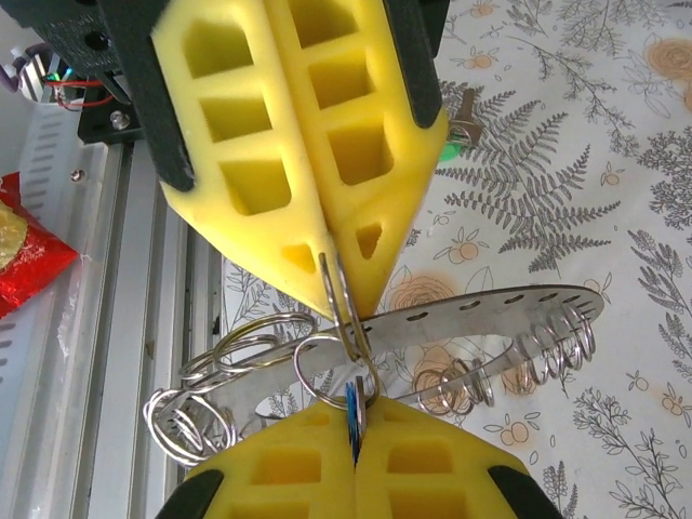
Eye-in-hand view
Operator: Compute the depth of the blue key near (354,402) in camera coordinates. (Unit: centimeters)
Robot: 8.3 centimeters
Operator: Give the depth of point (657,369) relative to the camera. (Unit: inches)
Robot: 8.0 inches
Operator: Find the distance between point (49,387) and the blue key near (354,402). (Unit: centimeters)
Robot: 22.9 centimeters
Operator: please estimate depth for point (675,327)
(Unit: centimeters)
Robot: 21.1 centimeters
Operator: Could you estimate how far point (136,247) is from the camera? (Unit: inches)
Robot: 10.6 inches
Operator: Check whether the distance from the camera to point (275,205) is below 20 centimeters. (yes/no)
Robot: yes
